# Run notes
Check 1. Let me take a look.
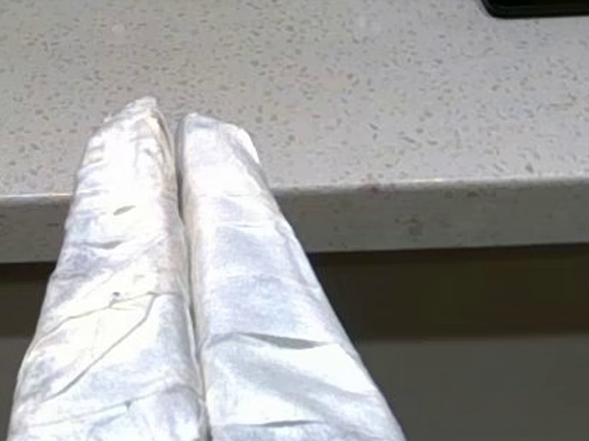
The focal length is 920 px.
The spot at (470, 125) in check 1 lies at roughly 0.389 meters from the camera.
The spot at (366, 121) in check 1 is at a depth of 0.386 meters.
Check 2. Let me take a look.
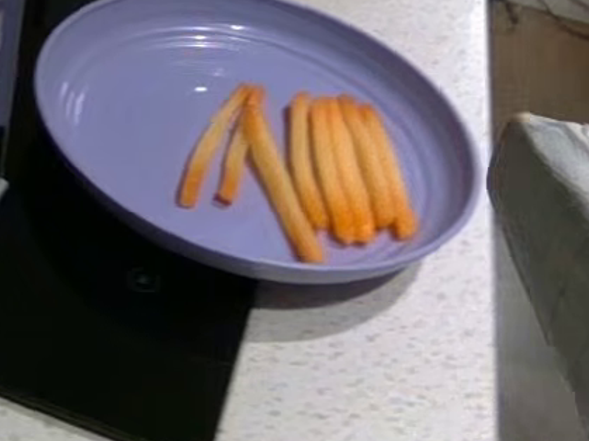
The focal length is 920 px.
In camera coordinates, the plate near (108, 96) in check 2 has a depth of 0.414 meters.
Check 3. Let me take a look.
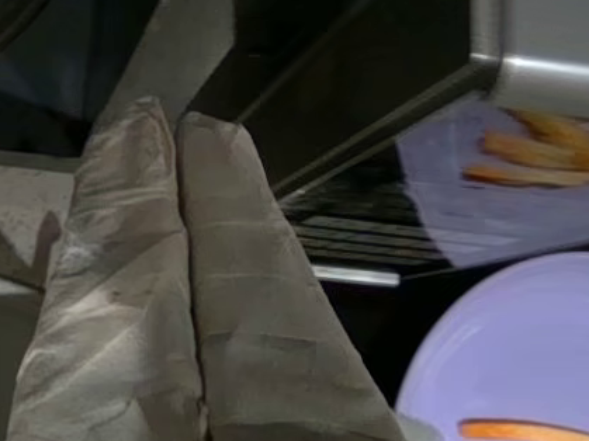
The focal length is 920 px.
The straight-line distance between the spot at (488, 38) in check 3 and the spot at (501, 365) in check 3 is 0.307 meters.
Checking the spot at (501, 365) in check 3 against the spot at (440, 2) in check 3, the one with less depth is the spot at (440, 2) in check 3.
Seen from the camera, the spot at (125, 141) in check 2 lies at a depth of 0.396 meters.
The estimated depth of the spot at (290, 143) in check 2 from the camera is 0.419 meters.
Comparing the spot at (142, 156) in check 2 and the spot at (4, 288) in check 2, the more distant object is the spot at (142, 156) in check 2.
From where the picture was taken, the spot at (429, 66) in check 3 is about 0.184 meters away.
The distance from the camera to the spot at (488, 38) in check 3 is 0.170 meters.
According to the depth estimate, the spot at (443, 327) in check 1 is 0.434 meters from the camera.
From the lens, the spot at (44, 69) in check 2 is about 0.382 meters away.
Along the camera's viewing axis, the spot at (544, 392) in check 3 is 0.460 meters out.
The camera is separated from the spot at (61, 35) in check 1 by 0.411 meters.
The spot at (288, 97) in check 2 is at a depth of 0.449 meters.
